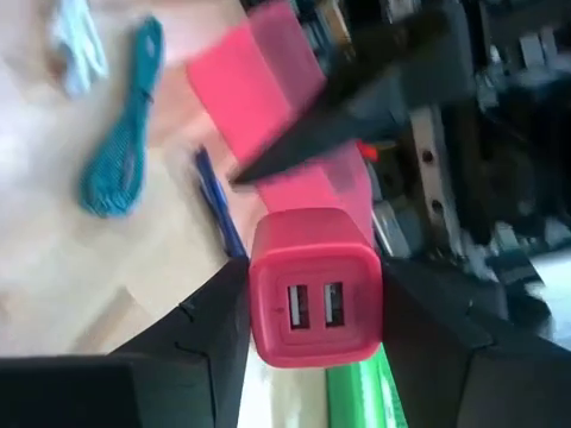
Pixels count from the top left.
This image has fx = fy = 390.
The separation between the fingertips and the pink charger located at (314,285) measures 1.6 cm.
